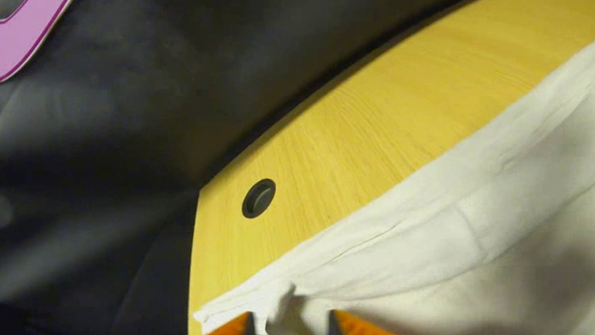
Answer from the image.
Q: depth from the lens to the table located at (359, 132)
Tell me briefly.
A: Roughly 25.5 centimeters.
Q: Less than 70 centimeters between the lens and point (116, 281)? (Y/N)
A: Y.
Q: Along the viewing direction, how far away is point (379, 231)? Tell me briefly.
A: Point (379, 231) sits about 16.3 centimeters away.
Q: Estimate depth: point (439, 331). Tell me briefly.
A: 9.8 centimeters from the camera.
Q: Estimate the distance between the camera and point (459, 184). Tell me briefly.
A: The camera is 14.7 centimeters from point (459, 184).
